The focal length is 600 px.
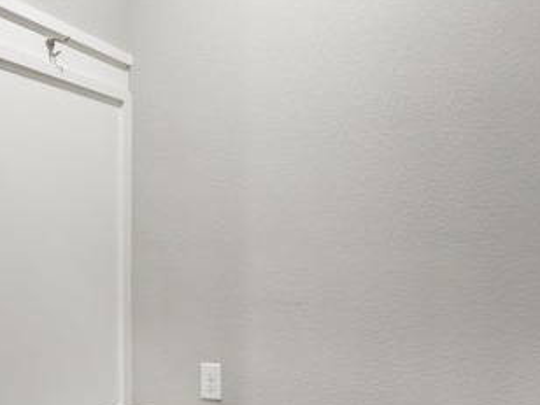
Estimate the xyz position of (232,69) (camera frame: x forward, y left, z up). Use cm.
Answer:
(203, 13, 43)

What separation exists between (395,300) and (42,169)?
3.62 feet

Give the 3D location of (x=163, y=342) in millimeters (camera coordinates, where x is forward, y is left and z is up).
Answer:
(2033, 371, -490)

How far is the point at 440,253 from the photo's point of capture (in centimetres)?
178

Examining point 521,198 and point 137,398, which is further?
point 137,398

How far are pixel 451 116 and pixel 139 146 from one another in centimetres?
103

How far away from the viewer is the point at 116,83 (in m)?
2.07

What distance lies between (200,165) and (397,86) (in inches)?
26.6

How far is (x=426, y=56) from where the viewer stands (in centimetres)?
184

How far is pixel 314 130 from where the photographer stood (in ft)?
6.31

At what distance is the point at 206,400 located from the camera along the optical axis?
1.98 metres

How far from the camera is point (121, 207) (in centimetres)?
206

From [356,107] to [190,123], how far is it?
0.56 meters

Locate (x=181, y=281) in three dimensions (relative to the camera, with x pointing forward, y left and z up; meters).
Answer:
(2.03, 0.31, -0.27)

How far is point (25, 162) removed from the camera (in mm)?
1629

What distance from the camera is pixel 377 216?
72.7 inches

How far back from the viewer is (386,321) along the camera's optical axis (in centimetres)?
181

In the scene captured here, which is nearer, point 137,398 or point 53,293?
point 53,293

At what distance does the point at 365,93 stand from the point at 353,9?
259 mm

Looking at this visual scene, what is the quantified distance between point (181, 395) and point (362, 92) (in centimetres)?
116
